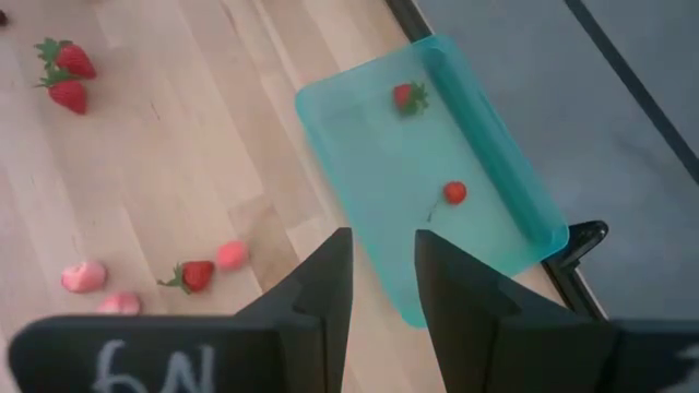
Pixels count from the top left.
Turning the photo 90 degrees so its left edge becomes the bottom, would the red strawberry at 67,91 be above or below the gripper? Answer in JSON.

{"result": "below"}

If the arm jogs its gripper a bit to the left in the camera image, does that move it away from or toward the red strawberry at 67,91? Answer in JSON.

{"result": "toward"}

